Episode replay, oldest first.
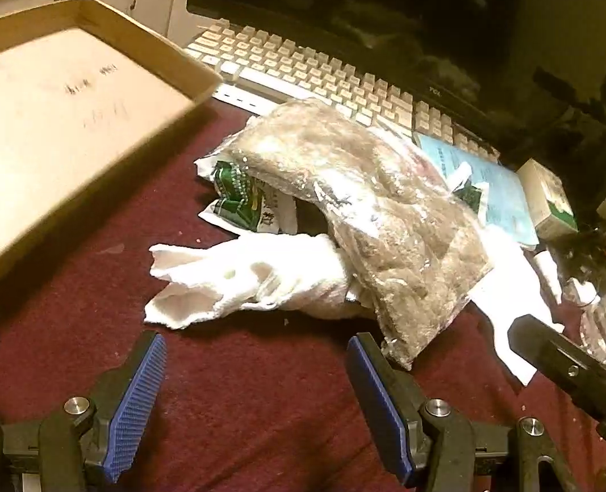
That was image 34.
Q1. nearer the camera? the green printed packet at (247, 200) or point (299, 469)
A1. point (299, 469)

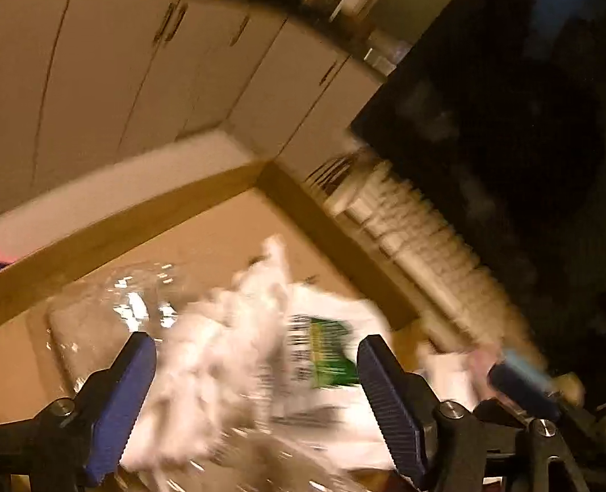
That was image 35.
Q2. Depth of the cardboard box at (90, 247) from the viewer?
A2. 16.2 cm

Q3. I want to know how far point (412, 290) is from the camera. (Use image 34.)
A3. 16.9 cm

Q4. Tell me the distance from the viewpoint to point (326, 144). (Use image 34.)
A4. 21.2 cm

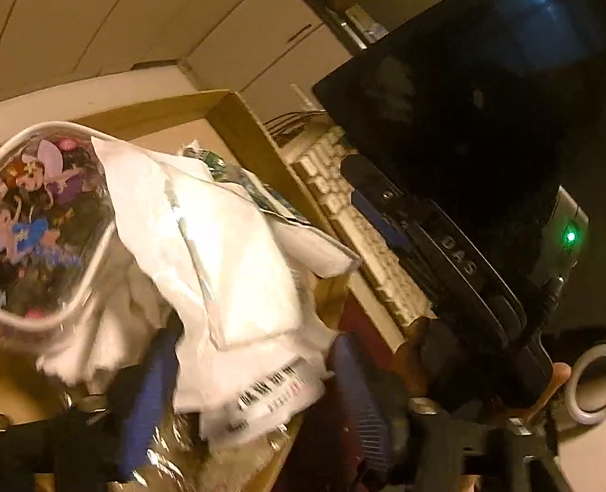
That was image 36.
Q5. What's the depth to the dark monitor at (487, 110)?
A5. 37.5 cm

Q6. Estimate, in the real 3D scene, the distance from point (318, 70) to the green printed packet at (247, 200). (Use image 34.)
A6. 25.9 cm

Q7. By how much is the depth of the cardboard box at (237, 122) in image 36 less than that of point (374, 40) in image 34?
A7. 8.9 cm

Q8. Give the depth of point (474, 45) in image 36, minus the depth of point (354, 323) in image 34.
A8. 12.9 cm

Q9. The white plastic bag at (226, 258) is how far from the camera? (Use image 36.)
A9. 14.4 cm

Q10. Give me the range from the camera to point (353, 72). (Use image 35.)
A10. 143.9 cm

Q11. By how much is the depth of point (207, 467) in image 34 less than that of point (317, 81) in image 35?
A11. 138.1 cm

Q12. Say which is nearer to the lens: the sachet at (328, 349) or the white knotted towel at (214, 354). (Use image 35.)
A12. the white knotted towel

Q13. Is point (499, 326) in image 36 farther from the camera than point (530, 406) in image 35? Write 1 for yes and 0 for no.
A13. 0

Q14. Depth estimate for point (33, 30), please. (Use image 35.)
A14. 47.1 cm

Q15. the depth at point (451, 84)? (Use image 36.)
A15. 37.3 cm

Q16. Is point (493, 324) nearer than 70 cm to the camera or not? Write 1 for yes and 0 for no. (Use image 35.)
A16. 1

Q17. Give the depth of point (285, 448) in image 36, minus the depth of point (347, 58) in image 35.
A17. -124.6 cm

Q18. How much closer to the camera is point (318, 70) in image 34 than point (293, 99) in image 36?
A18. 116.9 cm

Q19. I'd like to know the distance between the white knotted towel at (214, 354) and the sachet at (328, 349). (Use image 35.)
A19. 7.2 cm

